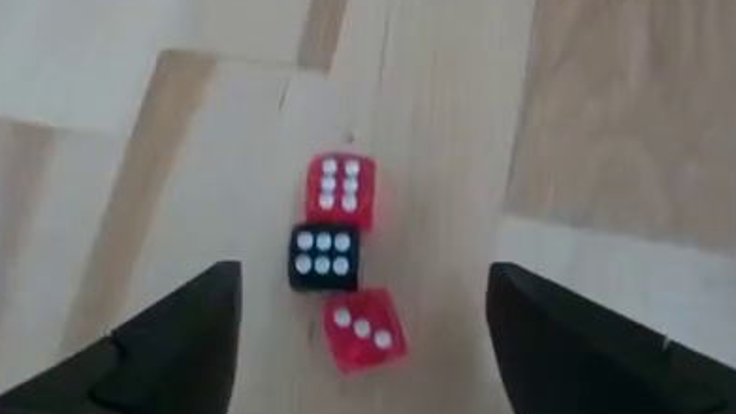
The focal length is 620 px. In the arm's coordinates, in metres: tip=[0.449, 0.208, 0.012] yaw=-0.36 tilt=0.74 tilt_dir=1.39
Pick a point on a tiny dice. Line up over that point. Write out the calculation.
Tiny dice: at (326, 243)
Spot straight below the gripper: (375, 297)
Error right in the picture ≈ -0.009 m
Error up in the picture ≈ 0.010 m
Picture right, in the arm's axes = (cos(yaw), sin(yaw)) = (cos(-0.36), sin(-0.36)) = (0.936, -0.352)
Picture up, in the arm's axes = (-sin(yaw), cos(yaw)) = (0.352, 0.936)
Move = error right × picture right + error up × picture up = -0.009 × (0.936, -0.352) + 0.010 × (0.352, 0.936) = (-0.005, 0.013) m
New position = tip + move = (0.449, 0.208) + (-0.005, 0.013) = (0.444, 0.221) m
Distance to move = √((-0.005)² + 0.013²) = 0.014 m
Lined up before moving (within 0.02 m)? 0.014 < 0.02, so yes
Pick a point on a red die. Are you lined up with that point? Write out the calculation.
Red die: at (368, 341)
Spot straight below the gripper: (375, 297)
Error right in the picture ≈ -0.001 m
Error up in the picture ≈ -0.008 m
Picture right, in the arm's axes = (cos(yaw), sin(yaw)) = (cos(-0.36), sin(-0.36)) = (0.936, -0.352)
Picture up, in the arm's axes = (-sin(yaw), cos(yaw)) = (0.352, 0.936)
Move = error right × picture right + error up × picture up = -0.001 × (0.936, -0.352) + (-0.008) × (0.352, 0.936) = (-0.004, -0.007) m
New position = tip + move = (0.449, 0.208) + (-0.004, -0.007) = (0.445, 0.201) m
Distance to move = √((-0.004)² + (-0.007)²) = 0.008 m
Lined up (within 0.02 m)? 0.008 < 0.02, so yes
